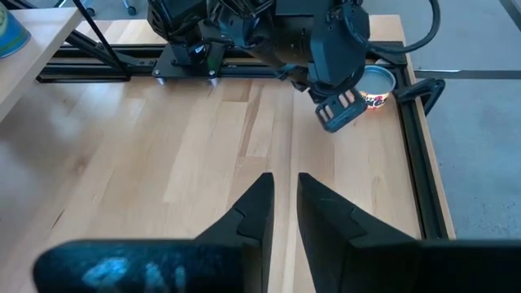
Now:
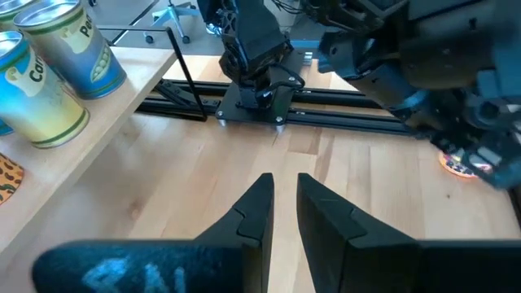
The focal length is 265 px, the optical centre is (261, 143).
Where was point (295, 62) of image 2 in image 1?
hidden
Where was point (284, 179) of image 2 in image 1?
[218, 126]
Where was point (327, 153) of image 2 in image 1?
[257, 99]
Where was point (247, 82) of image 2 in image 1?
[178, 39]
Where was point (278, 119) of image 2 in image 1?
[211, 72]
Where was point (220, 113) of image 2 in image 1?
[156, 72]
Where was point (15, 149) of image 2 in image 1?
out of view
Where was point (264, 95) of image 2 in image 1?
[197, 51]
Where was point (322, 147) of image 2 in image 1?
[253, 95]
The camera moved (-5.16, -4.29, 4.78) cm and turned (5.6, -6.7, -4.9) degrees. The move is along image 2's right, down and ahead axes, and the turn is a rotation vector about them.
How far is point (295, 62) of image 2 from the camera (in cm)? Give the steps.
Same point in image 1: hidden, so can't triangulate
Depth by eye ≈ 53.7 cm
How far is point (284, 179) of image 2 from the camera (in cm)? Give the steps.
Same point in image 1: (218, 126)
Lens distortion: small
Corrected for the turn = (218, 126) rotated by (-5.6, 6.7, 4.9) degrees = (250, 150)
Disparity in x = 250 − 284 = -34 px
Pixels from centre = 250 − 261 = -11 px
Depth = (focal length × move right − pixels from centre × move ahead) ÷ disparity = (265 × (-5.16) − (-11) × 4.78) ÷ (-34) = (-1367.4 − (-52.58)) ÷ (-34) = -1314.82 ÷ (-34) = 38.7 cm
